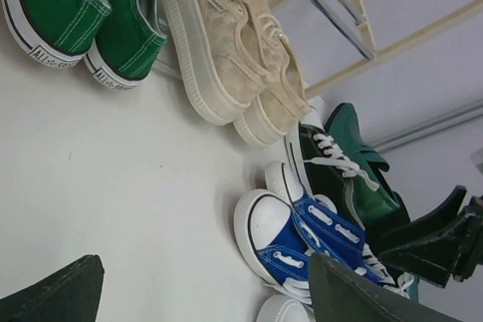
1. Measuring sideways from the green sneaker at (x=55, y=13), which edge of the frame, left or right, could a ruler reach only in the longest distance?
right
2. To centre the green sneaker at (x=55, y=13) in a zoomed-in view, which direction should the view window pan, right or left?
left
